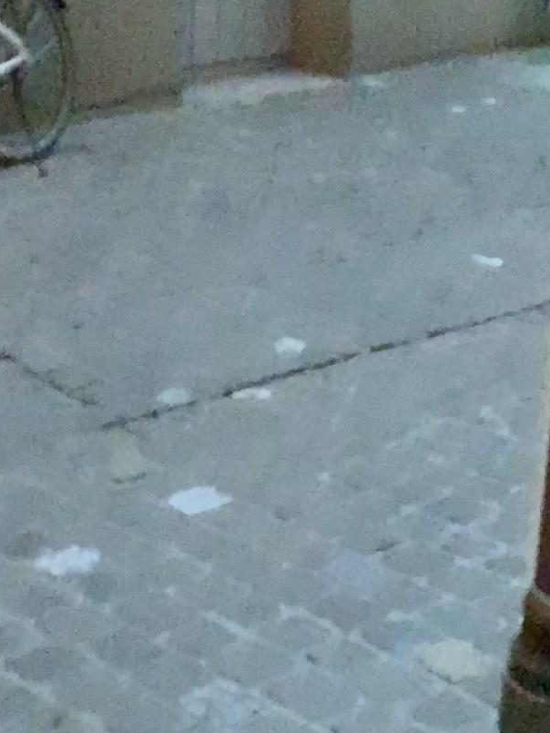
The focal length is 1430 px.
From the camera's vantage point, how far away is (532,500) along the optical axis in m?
2.59

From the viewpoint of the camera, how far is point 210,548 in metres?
2.45

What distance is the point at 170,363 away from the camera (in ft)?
10.9

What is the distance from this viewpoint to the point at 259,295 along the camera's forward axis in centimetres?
384

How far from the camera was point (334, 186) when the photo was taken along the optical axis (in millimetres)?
4977

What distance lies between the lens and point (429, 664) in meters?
2.10

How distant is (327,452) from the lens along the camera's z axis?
288 cm

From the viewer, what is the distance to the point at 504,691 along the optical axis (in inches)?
64.2
